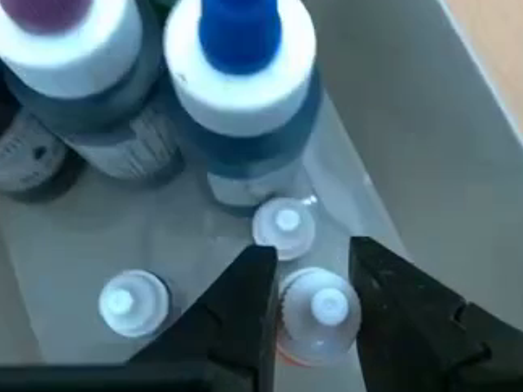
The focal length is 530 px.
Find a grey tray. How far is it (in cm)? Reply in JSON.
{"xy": [423, 180], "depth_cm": 15.3}
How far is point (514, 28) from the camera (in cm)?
20.6
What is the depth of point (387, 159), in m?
0.17
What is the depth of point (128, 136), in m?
0.12
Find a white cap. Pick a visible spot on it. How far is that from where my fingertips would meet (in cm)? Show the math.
Where the fingertips would meet: at (312, 257), depth ≈ 10.9 cm
White cap: at (135, 294), depth ≈ 13.7 cm
Ahead = object depth - fingertip depth = 13.7 - 10.9 = 2.8 cm
Right of the fingertips ≈ -4.4 cm
Down from the fingertips ≈ 1.4 cm
Straight-line distance = √(ahead² + right² + down²) = √(2.8² + (-4.4)² + 1.4²) = 5.4 cm
